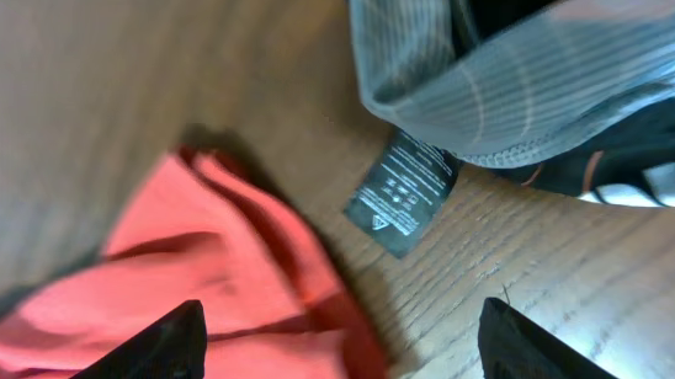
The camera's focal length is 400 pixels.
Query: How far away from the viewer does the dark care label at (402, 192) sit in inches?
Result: 5.8 inches.
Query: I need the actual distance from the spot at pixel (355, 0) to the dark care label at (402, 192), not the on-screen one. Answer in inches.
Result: 2.7 inches.
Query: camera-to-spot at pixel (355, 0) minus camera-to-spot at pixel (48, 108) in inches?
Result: -3.7 inches.
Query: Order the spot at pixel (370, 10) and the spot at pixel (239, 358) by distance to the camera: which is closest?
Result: The spot at pixel (370, 10).
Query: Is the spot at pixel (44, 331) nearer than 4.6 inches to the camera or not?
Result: No.
